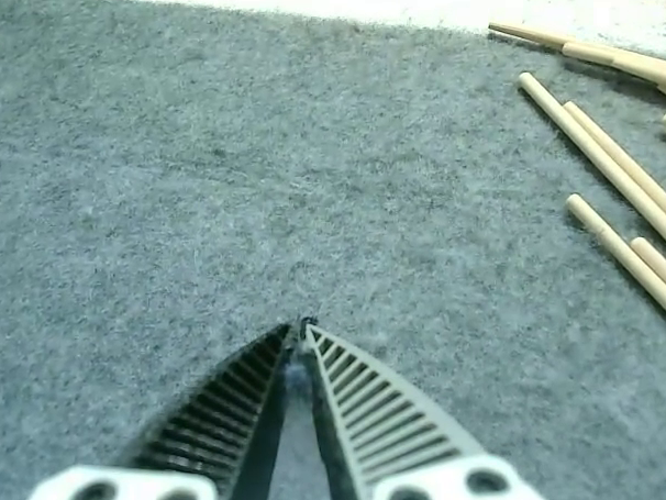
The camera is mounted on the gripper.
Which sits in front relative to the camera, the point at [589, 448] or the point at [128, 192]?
the point at [589, 448]

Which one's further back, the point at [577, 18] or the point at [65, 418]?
the point at [577, 18]

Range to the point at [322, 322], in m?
about 0.181 m

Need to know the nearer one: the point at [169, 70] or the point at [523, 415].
the point at [523, 415]

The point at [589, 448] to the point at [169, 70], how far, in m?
about 0.243 m

